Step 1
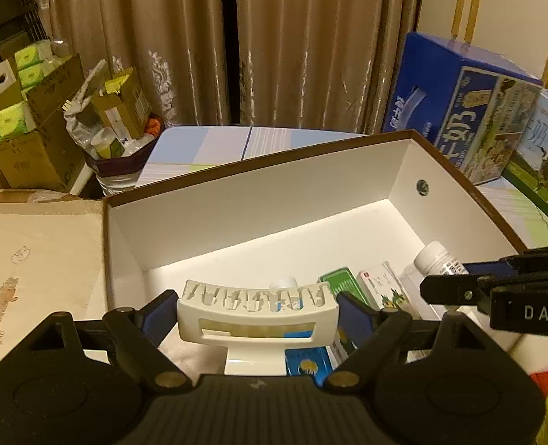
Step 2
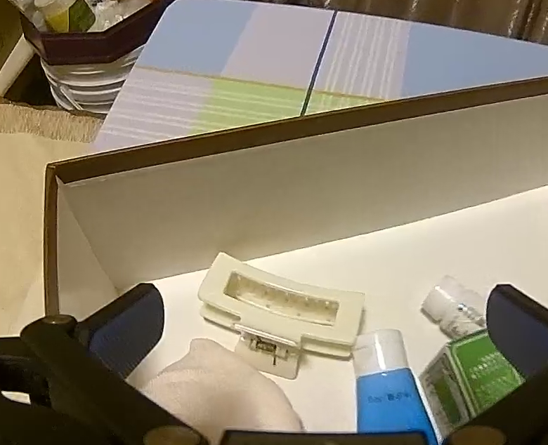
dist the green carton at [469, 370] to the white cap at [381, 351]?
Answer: Roughly 51mm
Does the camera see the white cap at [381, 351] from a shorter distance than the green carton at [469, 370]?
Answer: Nope
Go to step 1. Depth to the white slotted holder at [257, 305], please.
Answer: Roughly 139mm
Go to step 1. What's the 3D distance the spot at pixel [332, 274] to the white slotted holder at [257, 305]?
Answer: Roughly 129mm
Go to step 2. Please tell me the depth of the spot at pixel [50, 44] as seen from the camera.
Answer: Roughly 837mm
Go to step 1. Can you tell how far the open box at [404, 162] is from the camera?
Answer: Roughly 345mm
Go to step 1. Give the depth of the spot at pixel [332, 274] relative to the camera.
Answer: Roughly 253mm
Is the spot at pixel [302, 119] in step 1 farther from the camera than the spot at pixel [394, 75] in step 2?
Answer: Yep
